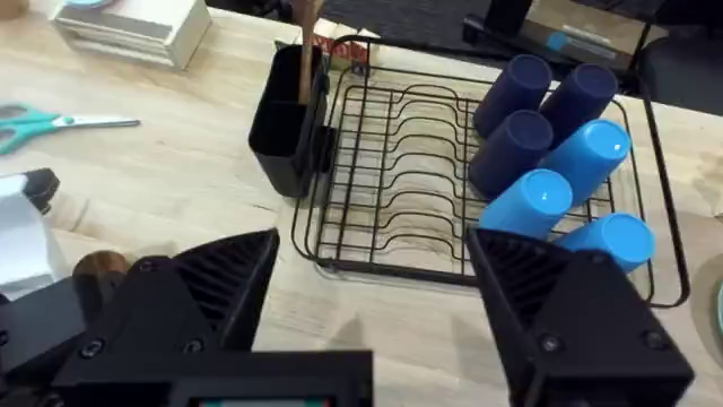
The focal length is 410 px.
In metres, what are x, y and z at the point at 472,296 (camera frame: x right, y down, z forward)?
(0.125, 0.118, 0.489)

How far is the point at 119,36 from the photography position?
0.59m

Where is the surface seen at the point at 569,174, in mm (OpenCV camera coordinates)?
(234, -26, 477)

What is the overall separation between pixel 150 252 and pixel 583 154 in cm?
51.1

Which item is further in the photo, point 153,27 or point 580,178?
point 153,27

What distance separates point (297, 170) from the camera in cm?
43.2

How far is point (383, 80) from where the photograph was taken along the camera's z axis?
620 millimetres

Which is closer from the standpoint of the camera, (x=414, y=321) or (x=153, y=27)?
(x=414, y=321)

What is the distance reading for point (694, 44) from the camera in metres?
1.23

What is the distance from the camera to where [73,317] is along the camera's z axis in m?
0.26

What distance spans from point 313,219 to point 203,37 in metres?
0.36

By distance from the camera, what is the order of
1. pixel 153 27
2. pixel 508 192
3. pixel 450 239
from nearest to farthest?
pixel 508 192
pixel 450 239
pixel 153 27

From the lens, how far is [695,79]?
45.95 inches

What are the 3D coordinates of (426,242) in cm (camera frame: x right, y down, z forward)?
(7.4, 5.7, 51.5)

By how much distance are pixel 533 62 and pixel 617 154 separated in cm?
14.1

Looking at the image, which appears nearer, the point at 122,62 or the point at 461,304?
the point at 461,304

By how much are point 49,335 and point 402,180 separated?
15.67 inches

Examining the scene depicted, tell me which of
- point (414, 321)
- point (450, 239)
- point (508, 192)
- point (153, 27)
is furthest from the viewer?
point (153, 27)

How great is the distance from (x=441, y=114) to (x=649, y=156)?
0.984 feet

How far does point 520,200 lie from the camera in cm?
41.4

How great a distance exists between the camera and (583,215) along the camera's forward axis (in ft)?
1.77

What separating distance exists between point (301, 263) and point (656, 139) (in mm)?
449

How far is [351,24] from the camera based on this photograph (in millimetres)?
1859
